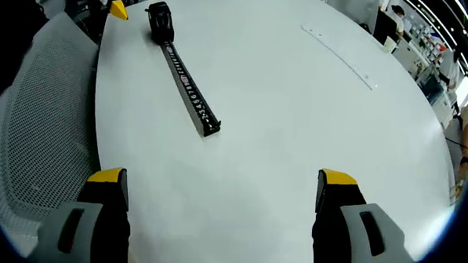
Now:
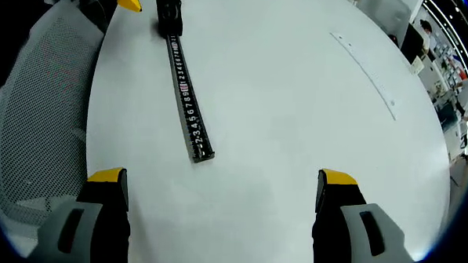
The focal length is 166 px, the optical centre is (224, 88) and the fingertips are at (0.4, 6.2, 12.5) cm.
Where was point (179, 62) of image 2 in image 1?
[176, 62]
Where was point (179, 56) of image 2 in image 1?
[175, 58]
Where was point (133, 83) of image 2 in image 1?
[136, 82]
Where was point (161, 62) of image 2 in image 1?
[159, 65]
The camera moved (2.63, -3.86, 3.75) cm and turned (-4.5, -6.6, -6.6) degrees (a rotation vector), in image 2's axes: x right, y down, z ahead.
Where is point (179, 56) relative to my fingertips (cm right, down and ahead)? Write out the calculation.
Same point in image 1: (175, 58)
Lens distortion: small
Corrected for the turn = (175, 58) rotated by (4.5, 6.6, 6.6) degrees = (199, 41)
Disparity in x = 199 - 179 = 20 px
Pixels from centre = 199 - 224 = -25 px
Depth = (focal length × move right - pixels from centre × move ahead) / disparity = (166 × 2.63 - (-25) × 3.75) / 20 = (436.58 - (-93.75)) / 20 = 530.33 / 20 = 26.5 cm
Right of the camera ≈ -7.5 cm
Down from the camera ≈ -5.2 cm
Offset = (right, down, depth) - fingertips = (-7.5, -5.2, 26.5) - (0.4, 6.2, 12.5) = (-7.9, -11.4, 14.0) cm
Between the fingers? no
